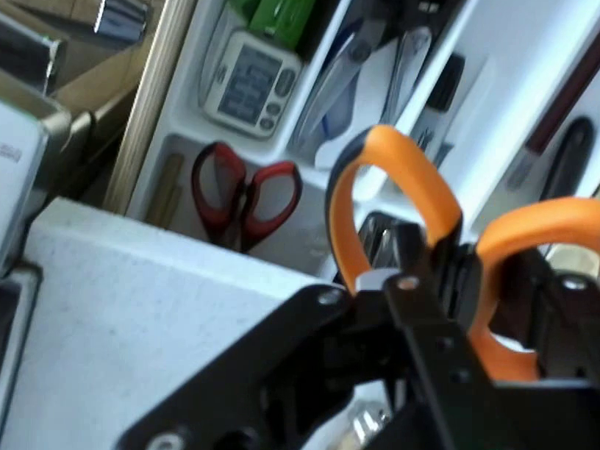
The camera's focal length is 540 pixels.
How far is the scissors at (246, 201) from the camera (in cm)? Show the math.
True span ≈ 9.0 cm
Opposite edges: (191, 185), (291, 214)
Span in pixels = √((291 − 191)² + (214 − 185)²) = 104 px
Depth = focal length × true span / span in pixels = 540 × 9.0 / 104 = 46.7 cm
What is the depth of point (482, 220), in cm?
54.2
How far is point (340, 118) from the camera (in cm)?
46.7
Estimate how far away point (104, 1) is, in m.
0.694
